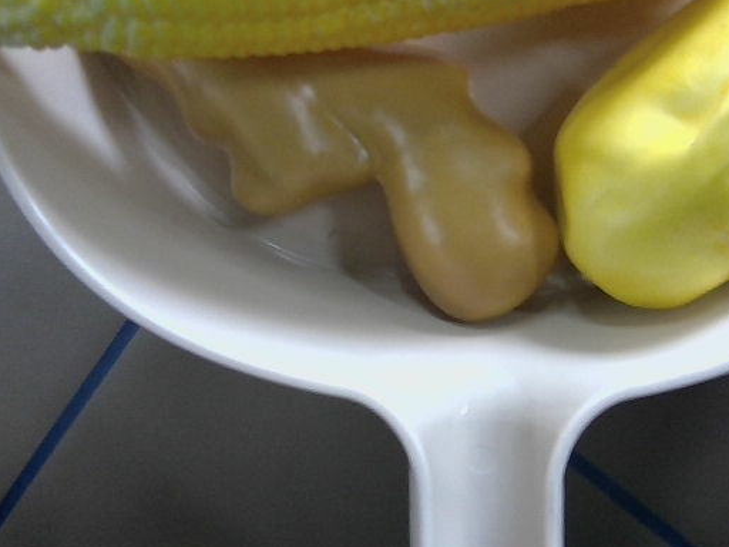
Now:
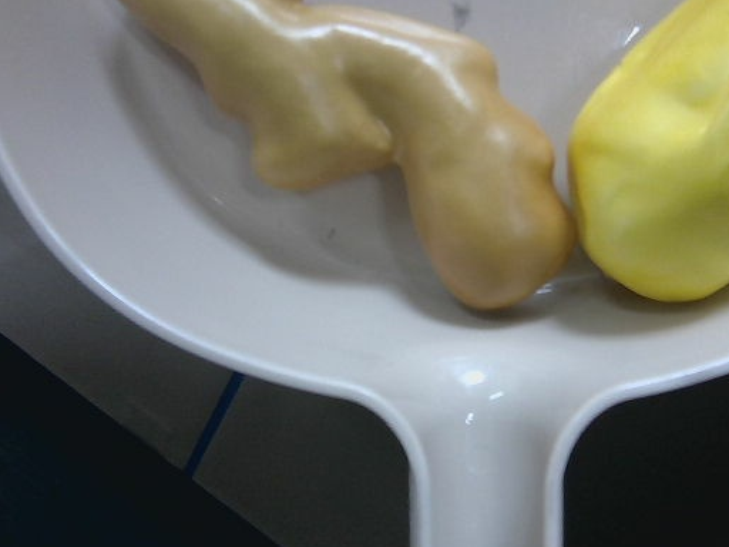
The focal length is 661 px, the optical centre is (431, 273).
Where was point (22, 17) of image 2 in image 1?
out of view
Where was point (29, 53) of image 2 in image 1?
out of view
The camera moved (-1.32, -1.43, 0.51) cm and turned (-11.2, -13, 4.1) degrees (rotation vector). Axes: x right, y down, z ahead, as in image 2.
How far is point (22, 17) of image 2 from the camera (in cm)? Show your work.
In image 1: out of view, so can't triangulate
Depth by eye: about 15.8 cm
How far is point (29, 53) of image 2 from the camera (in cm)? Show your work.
In image 1: out of view, so can't triangulate
Depth by eye: about 15.8 cm
